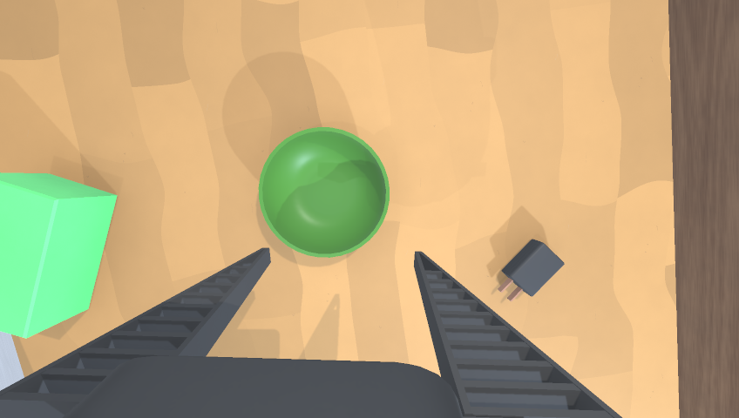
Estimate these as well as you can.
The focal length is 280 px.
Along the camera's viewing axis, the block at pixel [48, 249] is 200 millimetres out.
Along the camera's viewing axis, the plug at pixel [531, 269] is 244 millimetres out.
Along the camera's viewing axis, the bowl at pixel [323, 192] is 245 millimetres out.
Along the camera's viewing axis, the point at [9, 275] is 198 millimetres out.
